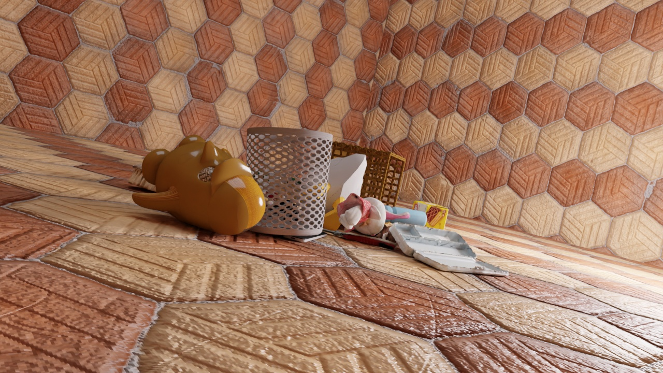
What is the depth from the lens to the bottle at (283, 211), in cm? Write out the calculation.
Opposite edges: (265, 211), (304, 214)
True size parallel to the image plane ≈ 8.6 cm
Apparent size = √((304 − 265)² + (214 − 211)²) = 39 px
Focal length ≈ 480 px
Distance = focal length × true size ÷ apparent size = 480 × 8.6 ÷ 39 = 105.8 cm
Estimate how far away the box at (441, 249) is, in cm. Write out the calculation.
Opposite edges: (389, 228), (508, 274)
True size parallel to the image plane ≈ 26.5 cm
Apparent size = √((508 − 389)² + (274 − 228)²) = 128 px
Distance = focal length × true size ÷ apparent size = 480 × 26.5 ÷ 128 = 99.4 cm
